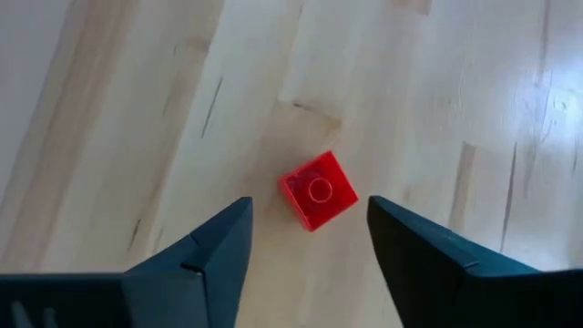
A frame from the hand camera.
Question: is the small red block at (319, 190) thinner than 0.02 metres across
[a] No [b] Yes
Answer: [a]

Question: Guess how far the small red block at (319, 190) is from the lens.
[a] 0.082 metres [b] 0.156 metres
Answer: [b]

